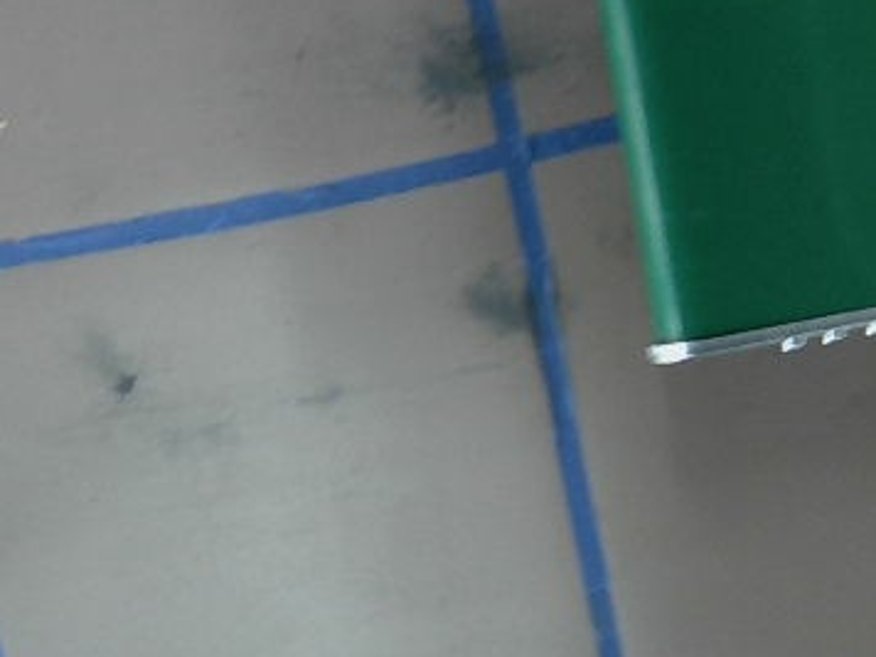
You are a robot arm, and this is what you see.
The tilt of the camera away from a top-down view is 5°.
